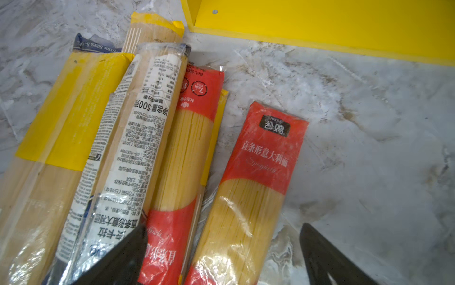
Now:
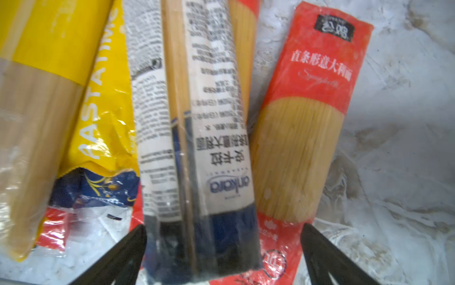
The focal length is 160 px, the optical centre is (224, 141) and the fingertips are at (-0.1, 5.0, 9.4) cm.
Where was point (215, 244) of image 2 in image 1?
out of view
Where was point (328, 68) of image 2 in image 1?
[267, 157]
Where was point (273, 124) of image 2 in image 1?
[225, 200]
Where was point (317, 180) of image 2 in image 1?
[258, 251]
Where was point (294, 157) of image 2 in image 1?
[240, 230]
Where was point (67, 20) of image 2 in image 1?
[83, 131]
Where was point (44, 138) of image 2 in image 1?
[57, 218]
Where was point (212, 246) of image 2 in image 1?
out of view
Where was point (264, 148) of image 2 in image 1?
[218, 219]
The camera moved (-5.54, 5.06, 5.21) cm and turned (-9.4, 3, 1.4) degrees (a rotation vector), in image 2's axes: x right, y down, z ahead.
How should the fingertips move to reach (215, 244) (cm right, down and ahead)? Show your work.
In image 1: out of view, so can't triangulate
Estimated depth ≈ 8.8 cm
Right of the camera ≈ -0.5 cm
Down from the camera ≈ 5.3 cm
Offset = (right, down, depth) − fingertips = (-0.5, 5.3, 8.8) − (-0.1, 5.0, 9.4) = (-0.4, 0.3, -0.6) cm
Is that point where the fingertips would close? yes
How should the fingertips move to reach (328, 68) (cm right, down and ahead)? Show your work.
In image 1: (267, 157)
Lens distortion: small
With the camera's turn undone = (267, 157) rotated by (9.4, -3, -1.4) degrees = (258, 130)
Disparity in x = 258 − 328 = -70 px
Pixels from centre = 258 − 224 = 34 px
Depth = (focal length × move right − pixels from centre × move ahead) / disparity = (160 × (-5.54) − 34 × 5.21) / (-70) = (-886.4 − 177.14) / (-70) = -1063.54 / (-70) = 15.2 cm
Right of the camera ≈ 10.0 cm
Down from the camera ≈ -6.5 cm
Offset = (right, down, depth) − fingertips = (10.0, -6.5, 15.2) − (-0.1, 5.0, 9.4) = (10.1, -11.5, 5.8) cm
Is that point where the fingertips would close? no
